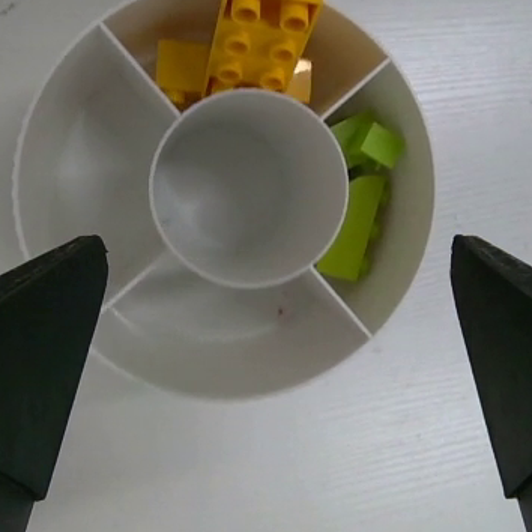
the small lime-green plastic brick at 344,262 separation from fingertips: 10.2 centimetres
finger-to-white bowl at 191,334 gap: 16.2 centimetres
